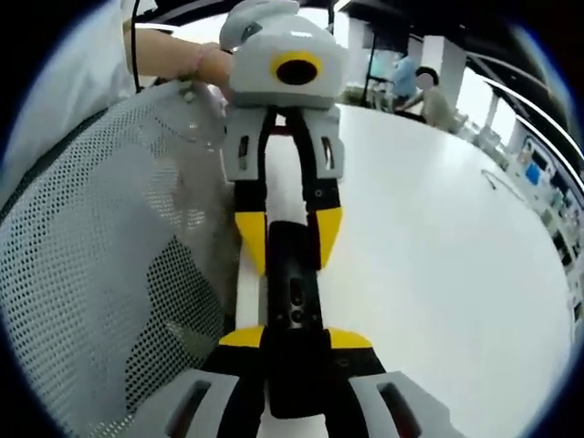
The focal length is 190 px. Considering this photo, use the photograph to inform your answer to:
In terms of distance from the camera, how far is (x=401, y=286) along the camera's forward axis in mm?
147

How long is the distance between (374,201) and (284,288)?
160mm

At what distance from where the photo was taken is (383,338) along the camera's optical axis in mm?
119

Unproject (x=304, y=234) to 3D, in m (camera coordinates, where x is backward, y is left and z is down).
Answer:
(-0.159, -0.009, 0.001)

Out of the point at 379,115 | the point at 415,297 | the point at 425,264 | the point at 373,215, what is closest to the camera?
the point at 415,297

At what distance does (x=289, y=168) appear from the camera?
256 mm

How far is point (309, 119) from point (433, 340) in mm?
208

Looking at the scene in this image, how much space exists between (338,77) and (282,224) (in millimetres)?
121

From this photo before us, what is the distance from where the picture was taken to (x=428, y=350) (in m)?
0.11

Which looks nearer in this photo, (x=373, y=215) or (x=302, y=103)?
(x=302, y=103)

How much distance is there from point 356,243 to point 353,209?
1.88 inches

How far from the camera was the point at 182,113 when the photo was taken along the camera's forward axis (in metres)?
0.15

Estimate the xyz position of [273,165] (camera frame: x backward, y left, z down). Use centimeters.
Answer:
(-26.0, 2.8, -9.7)

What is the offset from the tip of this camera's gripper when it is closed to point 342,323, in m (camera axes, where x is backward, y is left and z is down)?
(-0.001, -0.025, 0.010)

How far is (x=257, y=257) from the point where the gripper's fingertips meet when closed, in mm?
54

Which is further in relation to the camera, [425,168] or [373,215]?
[425,168]

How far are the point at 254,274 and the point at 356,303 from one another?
0.08 metres

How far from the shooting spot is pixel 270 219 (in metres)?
0.19

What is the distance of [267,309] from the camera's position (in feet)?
0.40

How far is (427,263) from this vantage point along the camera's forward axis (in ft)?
0.53

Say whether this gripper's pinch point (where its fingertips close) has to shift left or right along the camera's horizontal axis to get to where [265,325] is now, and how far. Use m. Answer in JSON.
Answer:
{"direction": "left", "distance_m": 0.031}

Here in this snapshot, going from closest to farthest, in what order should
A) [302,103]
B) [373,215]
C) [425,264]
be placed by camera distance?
1. [302,103]
2. [425,264]
3. [373,215]

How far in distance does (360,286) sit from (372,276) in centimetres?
1.6

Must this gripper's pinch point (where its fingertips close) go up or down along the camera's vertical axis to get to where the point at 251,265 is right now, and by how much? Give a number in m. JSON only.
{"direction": "up", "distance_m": 0.029}

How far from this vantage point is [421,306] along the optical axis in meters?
0.13

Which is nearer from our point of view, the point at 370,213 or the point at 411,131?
the point at 370,213

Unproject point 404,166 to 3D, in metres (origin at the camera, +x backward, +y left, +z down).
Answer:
(-0.289, -0.199, -0.121)
